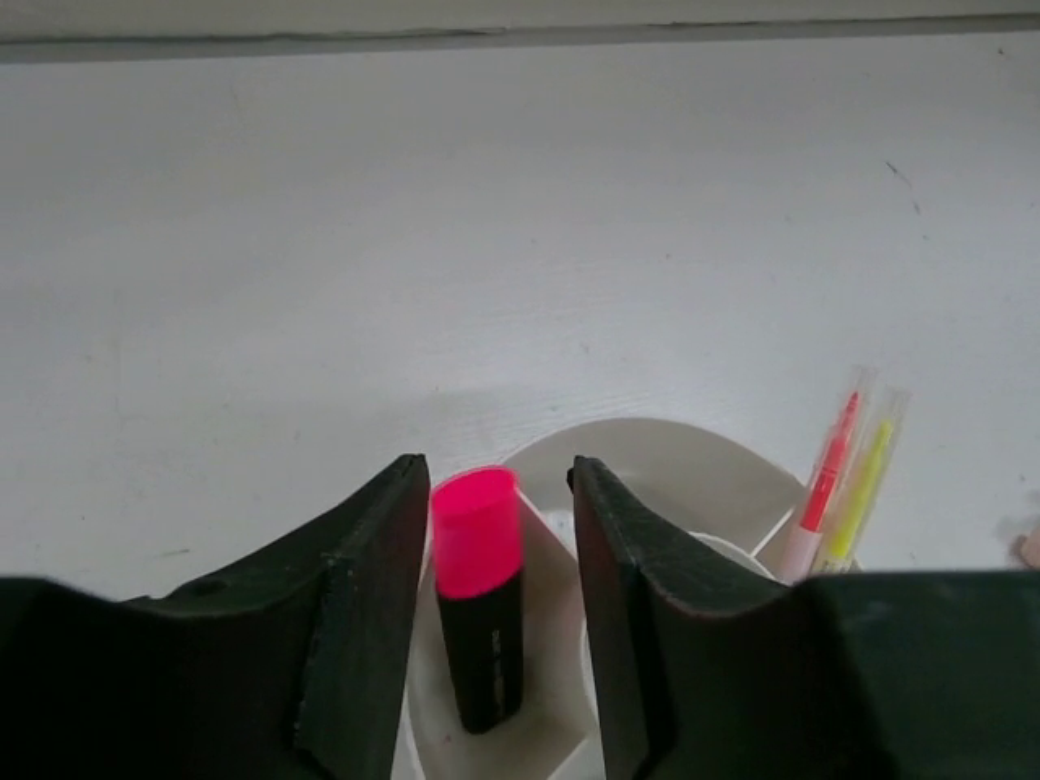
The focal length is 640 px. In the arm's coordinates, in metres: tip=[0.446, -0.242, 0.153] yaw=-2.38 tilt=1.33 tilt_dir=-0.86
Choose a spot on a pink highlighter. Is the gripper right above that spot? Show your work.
Pink highlighter: pixel (475, 507)
Going straight down, the gripper lands at: (487, 498)
Offset right in the picture: about -0.003 m
Offset up in the picture: about -0.004 m
Picture right, in the arm's axes = (cos(yaw), sin(yaw)) = (cos(-2.38), sin(-2.38)) = (-0.724, -0.690)
Picture up, in the arm's axes = (-sin(yaw), cos(yaw)) = (0.690, -0.724)
Move = offset right * picture right + offset up * picture up = -0.003 * (-0.724, -0.690) + (-0.004) * (0.690, -0.724) = (-0.001, 0.005) m
Target = tip + move = (0.446, -0.242) + (-0.001, 0.005) = (0.445, -0.237) m
Length of the move = sqrt((-0.001)^2 + 0.005^2) = 0.005 m
Lined up (within 0.02 m)? 0.005 < 0.02, so yes
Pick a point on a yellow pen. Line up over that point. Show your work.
Yellow pen: pixel (871, 462)
Going straight down, the gripper lands at: (487, 498)
Offset right in the picture: about 0.116 m
Offset up in the picture: about 0.013 m
Picture right, in the arm's axes = (cos(yaw), sin(yaw)) = (cos(-2.38), sin(-2.38)) = (-0.724, -0.690)
Picture up, in the arm's axes = (-sin(yaw), cos(yaw)) = (0.690, -0.724)
Move = offset right * picture right + offset up * picture up = 0.116 * (-0.724, -0.690) + 0.013 * (0.690, -0.724) = (-0.075, -0.089) m
Target = tip + move = (0.446, -0.242) + (-0.075, -0.089) = (0.371, -0.331) m
Length of the move = sqrt((-0.075)^2 + (-0.089)^2) = 0.116 m
Already lined up (within 0.02 m)? 0.116 >= 0.02, so no
